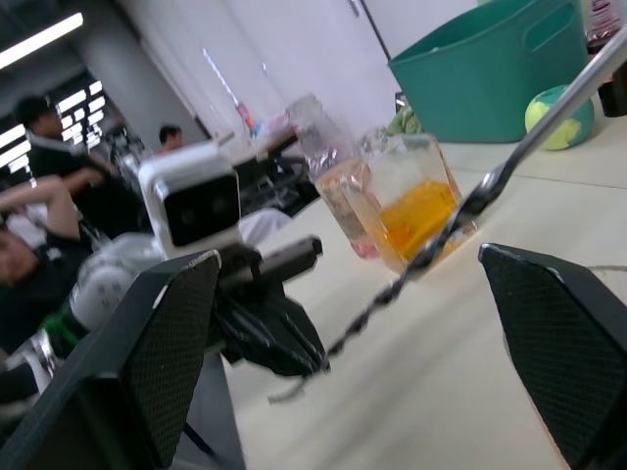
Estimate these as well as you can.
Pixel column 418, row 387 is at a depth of 0.27 meters.
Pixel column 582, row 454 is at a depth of 0.07 meters.
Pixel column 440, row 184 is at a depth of 0.37 meters.
